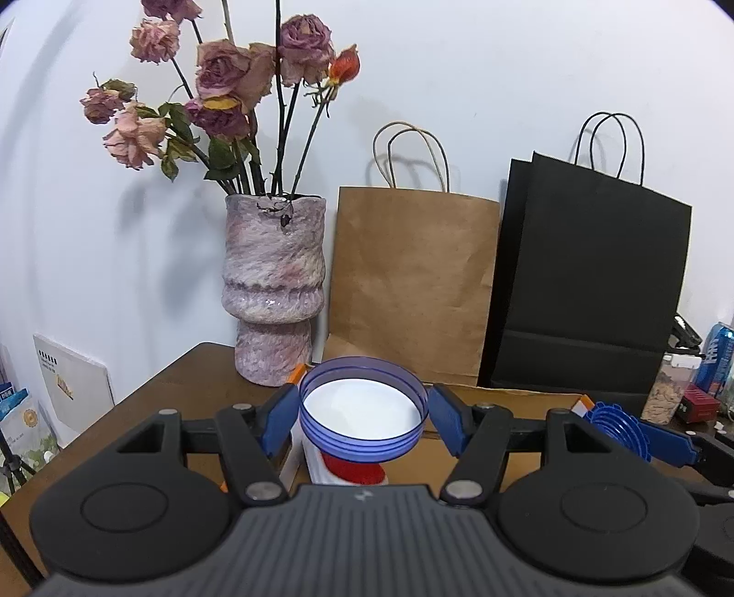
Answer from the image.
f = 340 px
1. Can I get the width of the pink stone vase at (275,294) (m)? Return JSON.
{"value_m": 0.123}
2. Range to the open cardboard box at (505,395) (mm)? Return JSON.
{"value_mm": 338}
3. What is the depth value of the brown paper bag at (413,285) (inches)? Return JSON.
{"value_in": 15.8}
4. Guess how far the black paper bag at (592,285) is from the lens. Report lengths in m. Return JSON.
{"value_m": 0.325}
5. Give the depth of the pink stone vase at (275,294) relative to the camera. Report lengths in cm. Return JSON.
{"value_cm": 37.6}
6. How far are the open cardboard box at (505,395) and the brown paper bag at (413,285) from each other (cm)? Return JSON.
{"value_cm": 16.5}
